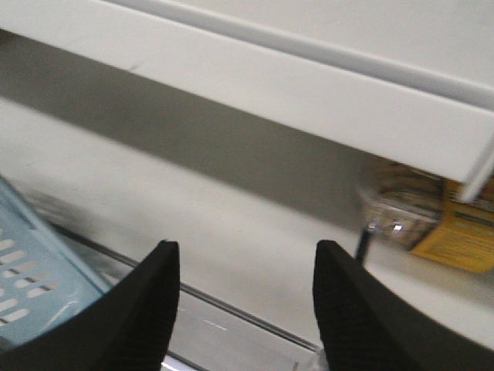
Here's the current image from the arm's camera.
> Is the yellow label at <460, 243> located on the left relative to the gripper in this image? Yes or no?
no
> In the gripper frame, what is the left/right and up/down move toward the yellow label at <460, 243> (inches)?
right by 7.9, then down by 4.7
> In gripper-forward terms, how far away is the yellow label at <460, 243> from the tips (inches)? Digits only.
8.3
